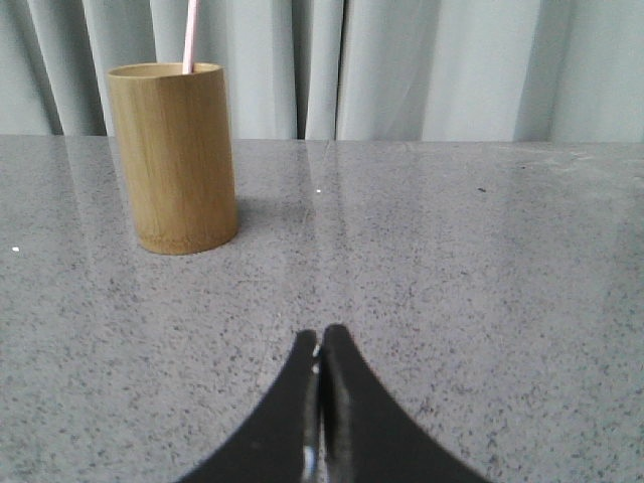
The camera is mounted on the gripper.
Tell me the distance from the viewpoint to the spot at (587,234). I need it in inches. 15.5in
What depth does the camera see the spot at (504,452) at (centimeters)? 20.9cm
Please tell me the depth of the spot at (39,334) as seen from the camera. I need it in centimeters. 28.5cm
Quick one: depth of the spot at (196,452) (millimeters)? 210mm
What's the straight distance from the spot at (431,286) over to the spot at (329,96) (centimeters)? 39.5cm
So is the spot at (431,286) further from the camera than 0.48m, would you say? no
